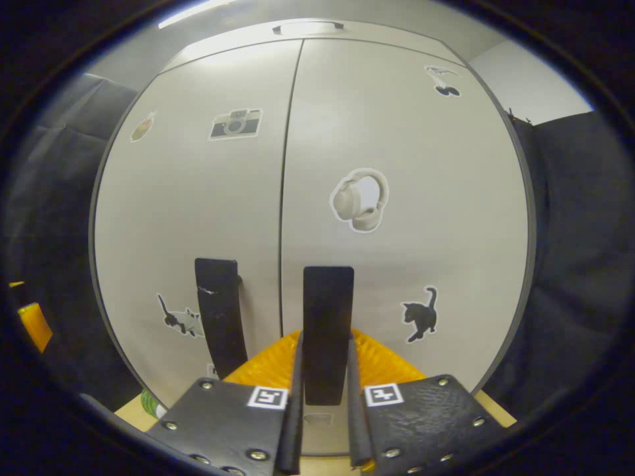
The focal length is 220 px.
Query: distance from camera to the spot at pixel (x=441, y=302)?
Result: 5 inches.
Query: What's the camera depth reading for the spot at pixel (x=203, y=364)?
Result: 5 inches.
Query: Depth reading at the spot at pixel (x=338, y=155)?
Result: 5 inches.
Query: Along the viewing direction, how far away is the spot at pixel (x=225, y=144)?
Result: 6 inches.
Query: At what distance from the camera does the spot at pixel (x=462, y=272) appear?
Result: 5 inches.
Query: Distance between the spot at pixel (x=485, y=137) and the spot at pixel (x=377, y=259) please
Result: 7 inches.
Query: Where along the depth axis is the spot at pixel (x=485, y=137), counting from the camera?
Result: 5 inches.
